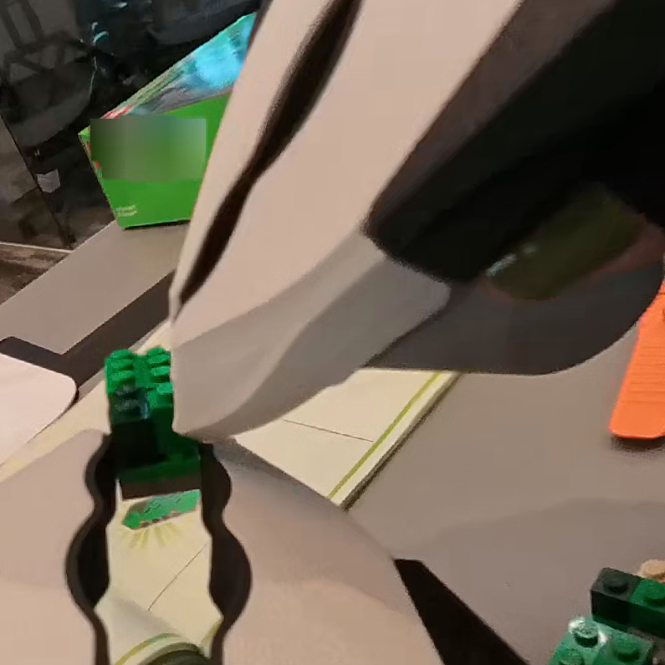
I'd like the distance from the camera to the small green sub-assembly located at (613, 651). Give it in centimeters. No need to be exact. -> 16
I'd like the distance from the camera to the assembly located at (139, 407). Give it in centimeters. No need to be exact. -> 12
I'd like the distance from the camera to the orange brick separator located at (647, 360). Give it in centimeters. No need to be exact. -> 25
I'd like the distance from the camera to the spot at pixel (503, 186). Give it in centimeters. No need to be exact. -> 8
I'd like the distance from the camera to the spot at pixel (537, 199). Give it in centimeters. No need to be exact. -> 8
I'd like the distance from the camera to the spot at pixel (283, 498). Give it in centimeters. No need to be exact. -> 11
